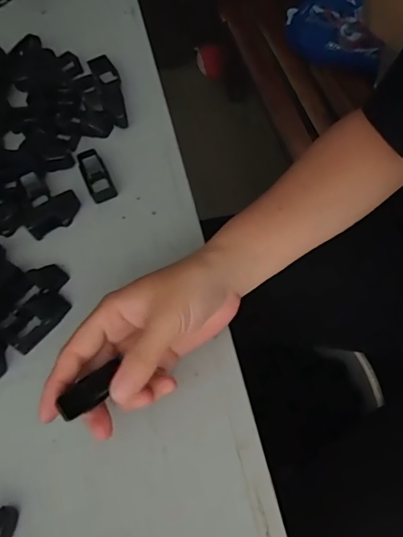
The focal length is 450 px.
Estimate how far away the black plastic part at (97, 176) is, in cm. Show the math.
Edge pixels: (84, 151), (106, 201)
Actual size ≈ 5.0 cm
Size in the image = √((106 − 84)² + (201 − 151)²) = 55 px
Distance = focal length × actual size ÷ size in the image = 450 × 5.0 ÷ 55 = 40.9 cm
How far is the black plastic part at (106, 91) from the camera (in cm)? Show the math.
Edge pixels: (98, 56), (124, 128)
Actual size ≈ 8.1 cm
Size in the image = √((124 − 98)² + (128 − 56)²) = 77 px
Distance = focal length × actual size ÷ size in the image = 450 × 8.1 ÷ 77 = 47.3 cm
